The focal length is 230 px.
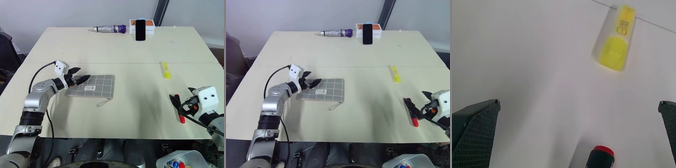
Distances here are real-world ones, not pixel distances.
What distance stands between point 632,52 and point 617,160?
0.145 metres

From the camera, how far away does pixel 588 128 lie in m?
0.205

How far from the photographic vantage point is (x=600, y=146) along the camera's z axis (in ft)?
0.605

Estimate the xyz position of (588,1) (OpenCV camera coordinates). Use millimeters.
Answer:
(35, -119, 335)

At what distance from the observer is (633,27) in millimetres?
319

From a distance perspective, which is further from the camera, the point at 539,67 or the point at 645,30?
the point at 645,30

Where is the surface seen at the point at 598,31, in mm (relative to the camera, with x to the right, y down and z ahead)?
(44, -67, 296)

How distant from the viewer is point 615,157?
19.1 centimetres

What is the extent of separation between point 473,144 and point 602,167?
120mm

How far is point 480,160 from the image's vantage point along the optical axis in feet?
0.252

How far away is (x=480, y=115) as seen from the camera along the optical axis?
0.080m

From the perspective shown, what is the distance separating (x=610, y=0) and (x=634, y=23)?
0.055 metres

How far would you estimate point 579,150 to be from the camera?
0.628 feet

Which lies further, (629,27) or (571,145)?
(629,27)

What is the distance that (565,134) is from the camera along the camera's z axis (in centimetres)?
19.7

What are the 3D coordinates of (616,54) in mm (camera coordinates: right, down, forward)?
(58, -33, 257)

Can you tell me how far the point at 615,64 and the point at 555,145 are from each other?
0.381 feet

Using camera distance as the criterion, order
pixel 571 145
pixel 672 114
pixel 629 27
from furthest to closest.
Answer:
pixel 629 27 > pixel 571 145 > pixel 672 114

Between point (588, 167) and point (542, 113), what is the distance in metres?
0.061

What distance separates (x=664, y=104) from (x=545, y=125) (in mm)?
117

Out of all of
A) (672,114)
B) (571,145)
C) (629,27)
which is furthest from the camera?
(629,27)

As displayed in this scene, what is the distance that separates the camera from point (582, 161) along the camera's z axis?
0.186 meters
